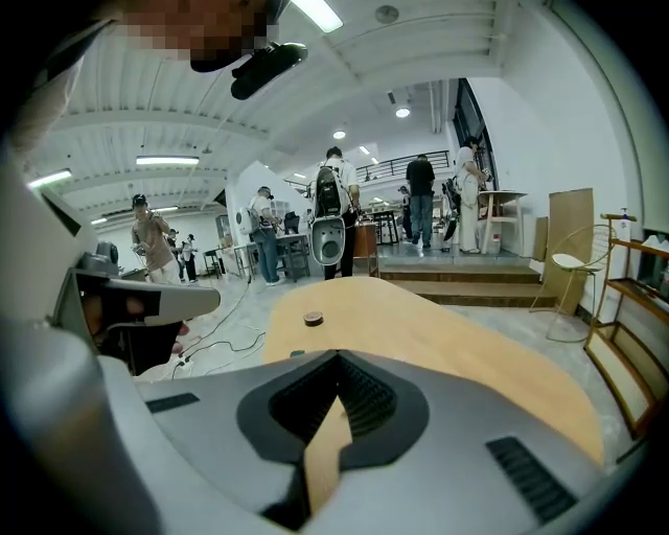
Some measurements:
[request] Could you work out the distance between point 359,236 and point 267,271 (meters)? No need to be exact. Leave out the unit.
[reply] 1.7
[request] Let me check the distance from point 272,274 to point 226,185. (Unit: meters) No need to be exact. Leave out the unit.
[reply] 3.1
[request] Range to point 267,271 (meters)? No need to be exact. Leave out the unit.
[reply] 2.5
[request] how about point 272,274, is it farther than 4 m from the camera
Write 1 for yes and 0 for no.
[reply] 0
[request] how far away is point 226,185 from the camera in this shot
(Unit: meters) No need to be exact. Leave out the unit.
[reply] 3.4
